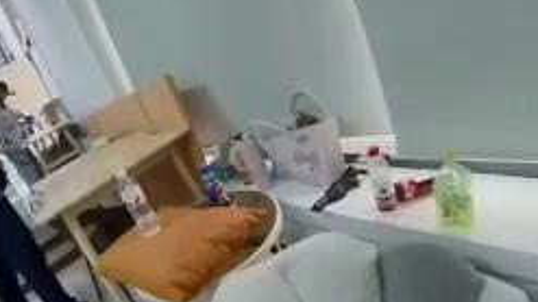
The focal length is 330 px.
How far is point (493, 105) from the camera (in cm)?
67.8
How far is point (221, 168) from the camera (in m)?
1.55
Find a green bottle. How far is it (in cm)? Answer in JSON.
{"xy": [451, 183], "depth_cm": 70.1}
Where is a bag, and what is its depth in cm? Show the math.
Location: (306, 155)
Edge pixels: (275, 164), (336, 121)
Apparent span = √((336 − 275)² + (164 − 121)²) = 75 px
Actual span ≈ 28.5 cm
Depth = focal length × actual span / apparent span = 330 × 28.5 / 75 = 125.4 cm
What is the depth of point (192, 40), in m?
1.54
